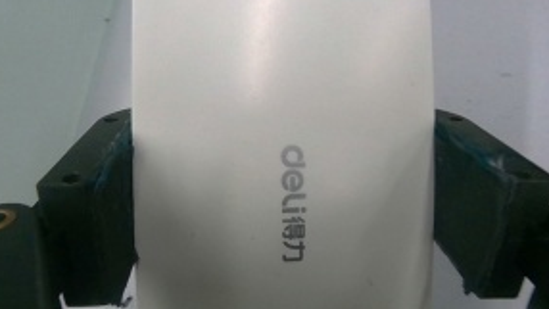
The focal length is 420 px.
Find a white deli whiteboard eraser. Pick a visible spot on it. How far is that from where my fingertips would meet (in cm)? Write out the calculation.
Where the fingertips would meet: pixel (275, 145), depth ≈ 10.8 cm
White deli whiteboard eraser: pixel (283, 110), depth ≈ 8.5 cm
Forward = object depth - fingertip depth = 8.5 - 10.8 = -2.3 cm
Right of the fingertips ≈ 0.1 cm
Down from the fingertips ≈ -0.6 cm
Total distance = √(forward² + right² + down²) = √((-2.3)² + 0.1² + (-0.6)²) = 2.4 cm
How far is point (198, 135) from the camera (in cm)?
8.5
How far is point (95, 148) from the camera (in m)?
0.08
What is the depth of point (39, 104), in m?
0.18
